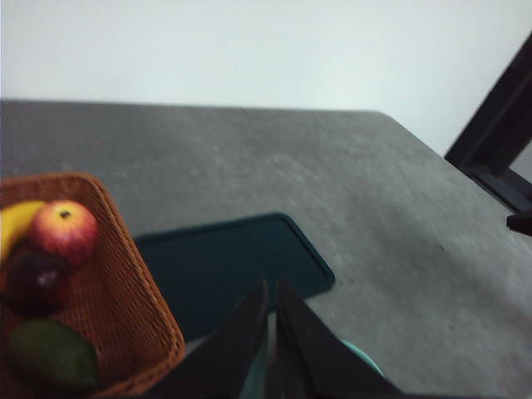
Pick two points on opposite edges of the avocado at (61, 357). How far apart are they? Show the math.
Physical size ≈ 8.2 cm
Opposite edges: (8, 339), (98, 370)
Size in the image = sqrt((98 - 8)^2 + (370 - 339)^2) = 95 px
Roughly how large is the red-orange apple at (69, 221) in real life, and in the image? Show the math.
Physical size ≈ 6.1 cm
Opposite edges: (54, 253), (79, 203)
Size in the image = sqrt((79 - 54)^2 + (253 - 203)^2) = 56 px
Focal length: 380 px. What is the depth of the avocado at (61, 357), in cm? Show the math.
Distance from the camera = focal length * physical size / size in the image = 380 * 8.2 / 95 = 32.8 cm
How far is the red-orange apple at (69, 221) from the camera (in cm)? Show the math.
Distance from the camera = focal length * physical size / size in the image = 380 * 6.1 / 56 = 41.4 cm
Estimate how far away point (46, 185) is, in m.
0.46
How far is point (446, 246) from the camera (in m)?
0.75
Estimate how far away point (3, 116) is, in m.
0.62
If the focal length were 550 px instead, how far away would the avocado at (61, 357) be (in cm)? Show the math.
Distance from the camera = focal length * physical size / size in the image = 550 * 8.2 / 95 = 47.5 cm
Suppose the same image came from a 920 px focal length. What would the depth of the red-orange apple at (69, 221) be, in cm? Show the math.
Distance from the camera = focal length * physical size / size in the image = 920 * 6.1 / 56 = 100.2 cm
